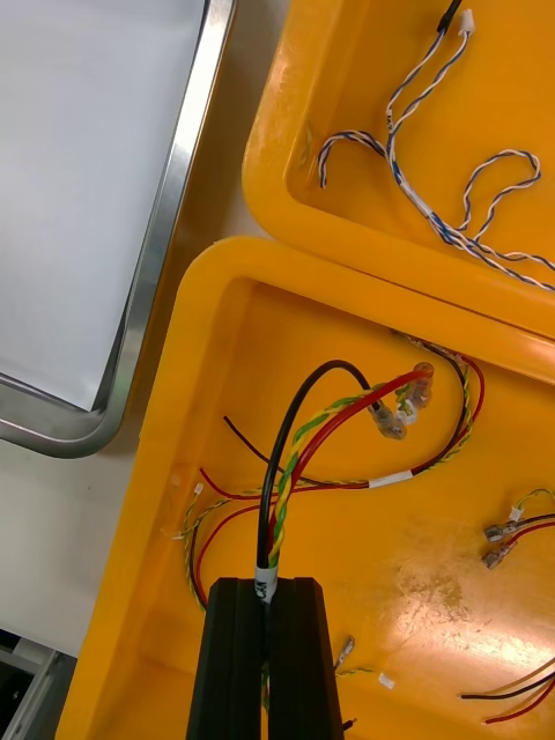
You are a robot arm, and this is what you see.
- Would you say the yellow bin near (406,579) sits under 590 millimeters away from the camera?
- yes
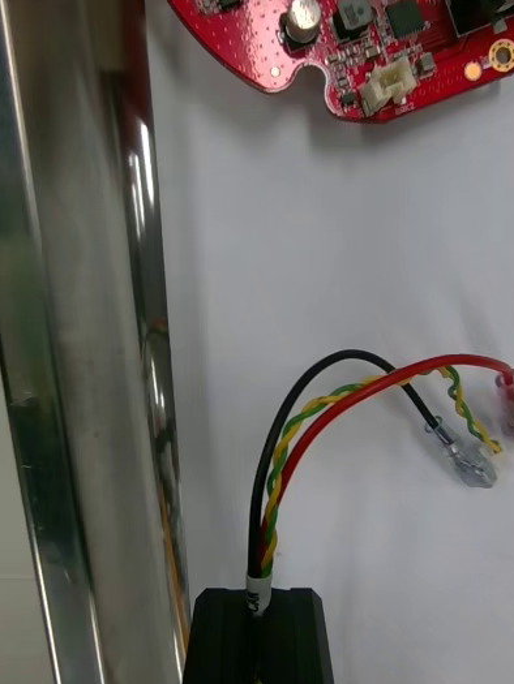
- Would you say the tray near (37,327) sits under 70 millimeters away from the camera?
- no
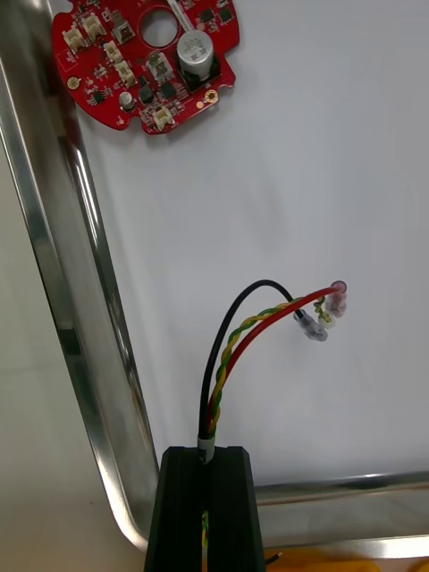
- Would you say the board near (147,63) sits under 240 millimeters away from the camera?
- yes
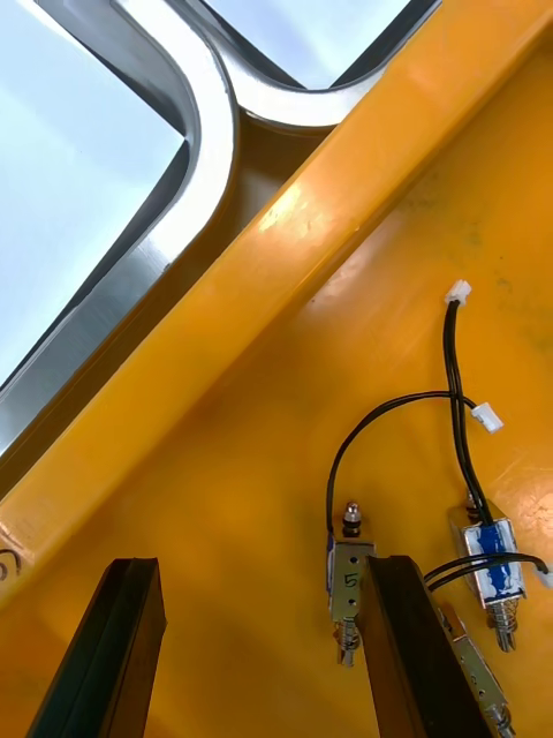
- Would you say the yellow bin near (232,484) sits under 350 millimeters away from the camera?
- yes
